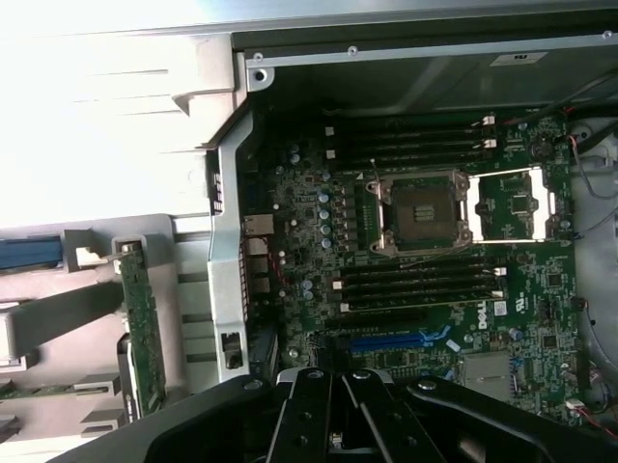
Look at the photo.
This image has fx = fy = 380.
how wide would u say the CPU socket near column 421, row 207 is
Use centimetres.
It measures about 8.1 cm.

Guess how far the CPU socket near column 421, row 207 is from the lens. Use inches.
Its depth is about 13.7 in.

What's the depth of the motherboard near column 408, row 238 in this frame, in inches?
The camera is 13.7 in from the motherboard near column 408, row 238.

